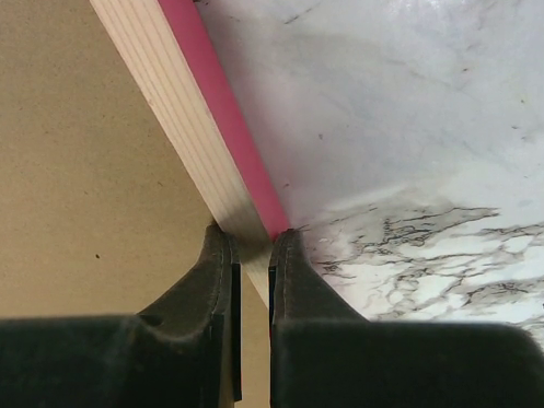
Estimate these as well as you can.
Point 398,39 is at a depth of 4.3 in.
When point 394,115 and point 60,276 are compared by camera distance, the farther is point 60,276.
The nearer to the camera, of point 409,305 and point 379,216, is point 379,216.
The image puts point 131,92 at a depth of 4.8 in.
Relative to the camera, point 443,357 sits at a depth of 1.3 in.
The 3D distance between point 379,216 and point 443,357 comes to 5.0 in.
